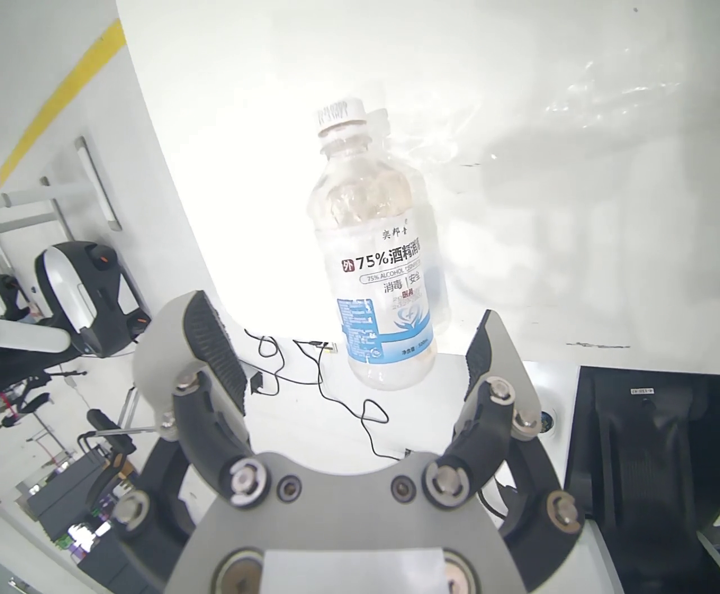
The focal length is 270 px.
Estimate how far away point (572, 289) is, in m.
0.17
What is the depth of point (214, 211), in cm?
26.3
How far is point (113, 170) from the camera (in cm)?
126.0
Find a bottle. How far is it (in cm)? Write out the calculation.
Location: (361, 201)
Edges: (332, 103), (409, 386)
Size in the image = sqrt((409 - 332)**2 + (386 - 103)**2) = 293 px
True size ~ 17.7 cm
Depth = focal length * true size / size in the image = 270 * 17.7 / 293 = 16.3 cm
